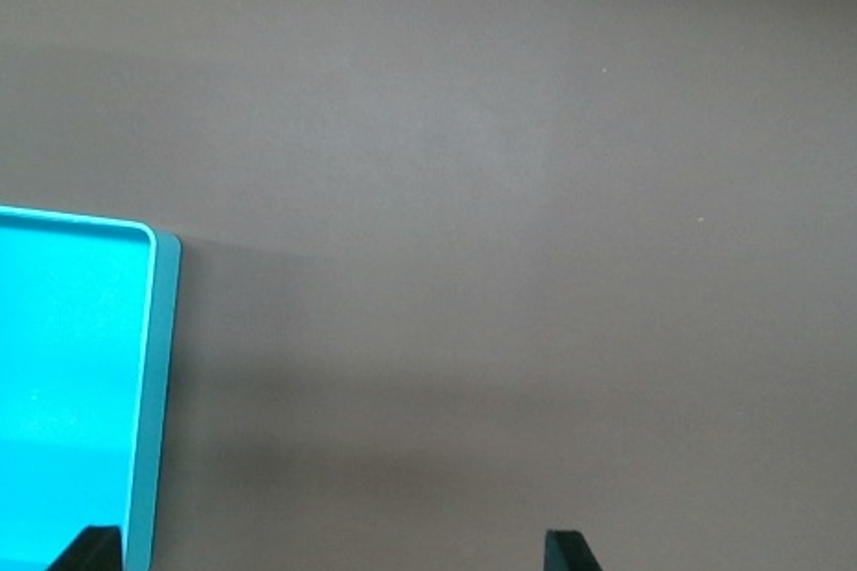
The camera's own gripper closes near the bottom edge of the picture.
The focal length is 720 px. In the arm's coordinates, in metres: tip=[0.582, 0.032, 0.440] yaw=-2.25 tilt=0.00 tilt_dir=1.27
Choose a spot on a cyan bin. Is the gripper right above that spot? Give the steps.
Cyan bin: at (159, 380)
Spot straight below the gripper: (371, 301)
Gap right in the image ≈ -0.173 m
Gap up in the image ≈ -0.058 m
Image right, in the arm's axes = (cos(yaw), sin(yaw)) = (cos(-2.25), sin(-2.25)) = (-0.628, -0.778)
Image up, in the arm's axes = (-sin(yaw), cos(yaw)) = (0.778, -0.628)
Move = gap right × image right + gap up × image up = -0.173 × (-0.628, -0.778) + (-0.058) × (0.778, -0.628) = (0.064, 0.171) m
New position = tip + move = (0.582, 0.032) + (0.064, 0.171) = (0.646, 0.203) m
Distance to move = √(0.064² + 0.171²) = 0.183 m
Lined up (within 0.02 m)? 0.183 ≥ 0.02, so no
